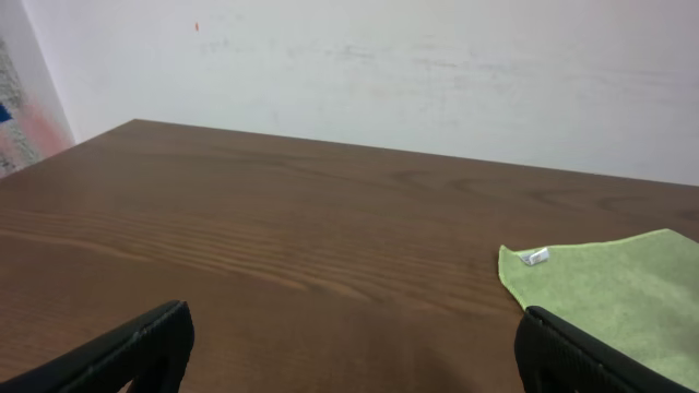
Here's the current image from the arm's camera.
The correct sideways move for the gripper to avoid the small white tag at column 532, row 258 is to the left.
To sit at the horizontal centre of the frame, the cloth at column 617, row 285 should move left.
